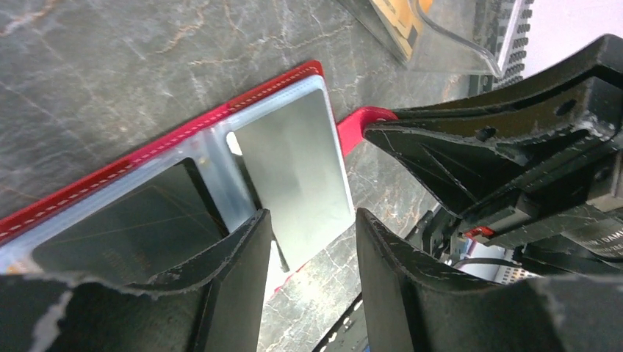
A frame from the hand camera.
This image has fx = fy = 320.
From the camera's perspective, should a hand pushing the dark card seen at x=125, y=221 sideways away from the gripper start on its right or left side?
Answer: right
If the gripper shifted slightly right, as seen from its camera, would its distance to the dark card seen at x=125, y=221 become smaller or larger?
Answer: larger
